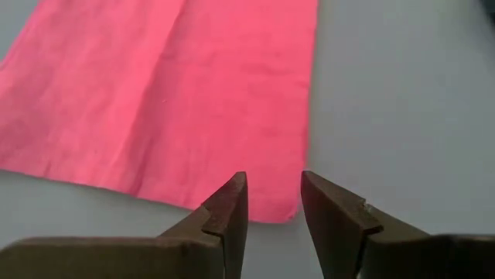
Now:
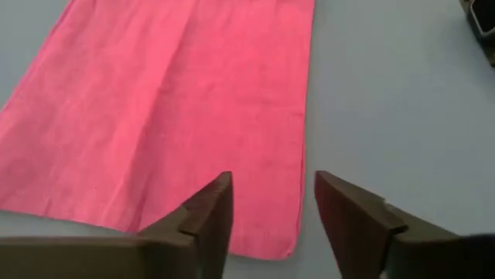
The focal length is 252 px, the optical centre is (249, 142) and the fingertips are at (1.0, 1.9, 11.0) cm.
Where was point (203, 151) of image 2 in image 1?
[205, 118]
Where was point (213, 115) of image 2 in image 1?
[216, 82]
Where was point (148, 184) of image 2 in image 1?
[149, 149]
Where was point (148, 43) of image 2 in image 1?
[150, 6]
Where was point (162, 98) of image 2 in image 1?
[164, 63]
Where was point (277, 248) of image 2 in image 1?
[279, 211]
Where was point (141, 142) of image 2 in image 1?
[142, 107]
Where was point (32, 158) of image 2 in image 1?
[30, 119]
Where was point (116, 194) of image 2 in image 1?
[116, 158]
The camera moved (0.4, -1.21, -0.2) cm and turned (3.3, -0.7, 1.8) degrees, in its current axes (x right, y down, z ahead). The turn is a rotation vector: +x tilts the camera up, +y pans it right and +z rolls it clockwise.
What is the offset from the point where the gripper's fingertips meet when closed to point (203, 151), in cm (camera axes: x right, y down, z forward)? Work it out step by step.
Match in image 1: (205, 118)
Lens distortion: small
With the camera's turn undone = (205, 118) rotated by (-3.3, 0.7, -1.8) degrees = (208, 134)
Parallax in y = 134 - 151 = -17 px
Pixels from centre = 134 - 142 = -8 px
Depth = (focal length · move down - pixels from centre · move ahead) / parallax = (252 · (-1.21) - (-8) · (-0.2)) / (-17) = (-304.92 - 1.6) / (-17) = -306.52 / (-17) = 18.0 cm
Right of the camera = (x - centre x) · depth / focal length = (203 - 249) · 18.0 / 252 = -3.3 cm
Down from the camera = (y - centre y) · depth / focal length = (151 - 142) · 18.0 / 252 = 0.6 cm
From the fingertips = (right, down, depth) - fingertips = (-3.3, 0.6, 18.0) - (1.0, 1.9, 11.0) = (-4.3, -1.3, 7.0) cm
Between the fingers? no
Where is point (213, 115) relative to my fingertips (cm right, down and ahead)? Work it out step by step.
Match in image 1: (216, 82)
Lens distortion: small
With the camera's turn undone = (216, 82) rotated by (-3.3, 0.7, -1.8) degrees = (218, 98)
Parallax in y = 98 - 115 = -17 px
Pixels from centre = 98 - 142 = -44 px
Depth = (focal length · move down - pixels from centre · move ahead) / parallax = (252 · (-1.21) - (-44) · (-0.2)) / (-17) = (-304.92 - 8.8) / (-17) = -313.72 / (-17) = 18.5 cm
Right of the camera = (x - centre x) · depth / focal length = (213 - 249) · 18.5 / 252 = -2.6 cm
Down from the camera = (y - centre y) · depth / focal length = (115 - 142) · 18.5 / 252 = -2.0 cm
From the fingertips = (right, down, depth) - fingertips = (-2.6, -2.0, 18.5) - (1.0, 1.9, 11.0) = (-3.6, -3.9, 7.5) cm
Between the fingers? no
